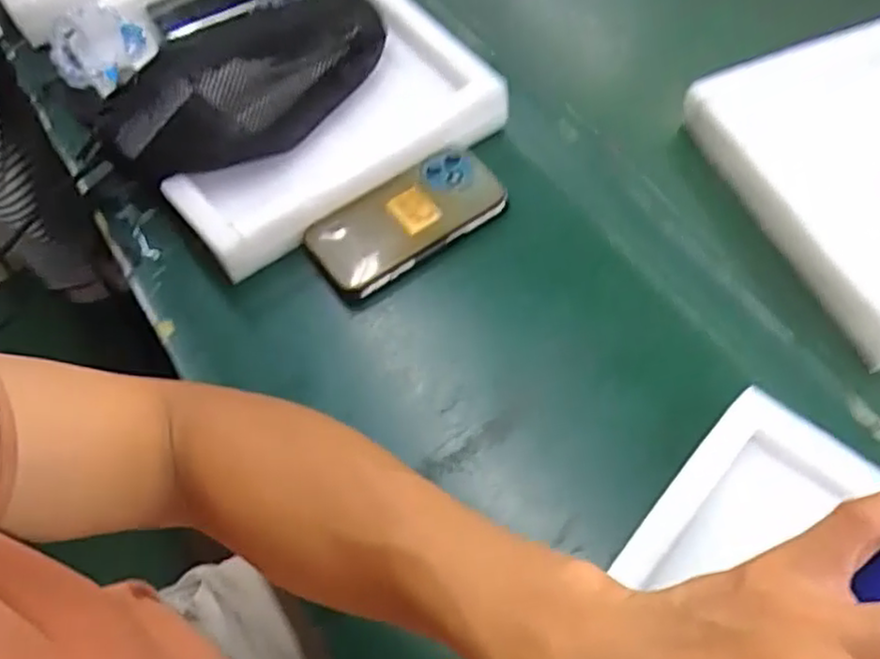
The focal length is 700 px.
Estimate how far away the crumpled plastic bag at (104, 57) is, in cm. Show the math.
Opposite edges: (49, 51), (157, 50)
Real size across the line of sight ≈ 10.3 cm
Apparent size = √((157 - 49)² + (51 - 50)²) = 108 px
Depth = focal length × real size / apparent size = 700 × 10.3 / 108 = 66.8 cm
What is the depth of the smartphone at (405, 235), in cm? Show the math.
Opposite edges: (323, 272), (489, 168)
Real size across the line of sight ≈ 15.9 cm
Apparent size = √((489 - 323)² + (272 - 168)²) = 196 px
Depth = focal length × real size / apparent size = 700 × 15.9 / 196 = 56.8 cm
